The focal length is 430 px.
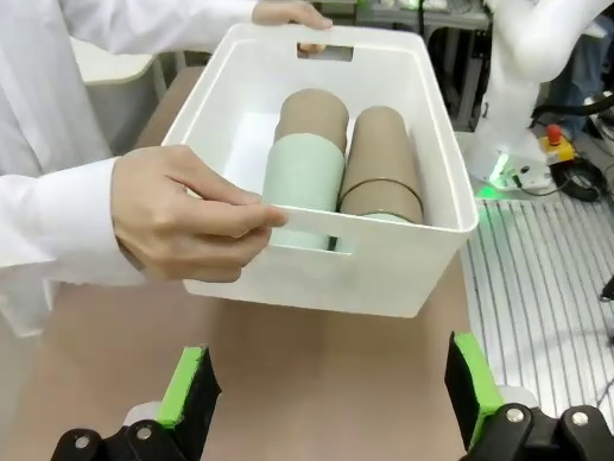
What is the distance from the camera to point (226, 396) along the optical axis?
489mm

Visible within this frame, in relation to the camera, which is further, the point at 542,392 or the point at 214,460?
the point at 542,392

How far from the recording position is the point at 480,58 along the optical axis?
1.798 metres

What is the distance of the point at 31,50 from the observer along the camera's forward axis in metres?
0.446

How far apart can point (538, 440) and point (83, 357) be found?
0.574 meters

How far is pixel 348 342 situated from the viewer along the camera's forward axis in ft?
1.761

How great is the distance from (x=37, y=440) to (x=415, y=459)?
469 millimetres

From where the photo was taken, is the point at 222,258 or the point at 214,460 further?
the point at 214,460

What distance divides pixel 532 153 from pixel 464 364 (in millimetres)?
909

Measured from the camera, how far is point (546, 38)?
0.605 metres

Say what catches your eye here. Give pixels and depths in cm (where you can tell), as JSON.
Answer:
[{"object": "cups", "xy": [307, 174]}, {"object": "basket", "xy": [380, 270], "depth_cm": 36.9}]

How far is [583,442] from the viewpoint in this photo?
0.244 ft

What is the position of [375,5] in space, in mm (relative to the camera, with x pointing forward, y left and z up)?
(1734, -319, 1005)

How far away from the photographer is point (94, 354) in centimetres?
51.9

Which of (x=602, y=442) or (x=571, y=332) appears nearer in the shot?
(x=602, y=442)

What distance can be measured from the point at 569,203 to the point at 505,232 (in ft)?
0.729

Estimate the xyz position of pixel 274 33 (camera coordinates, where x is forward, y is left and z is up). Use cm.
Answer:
(55.2, 4.2, 27.2)

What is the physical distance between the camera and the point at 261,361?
1.706 ft
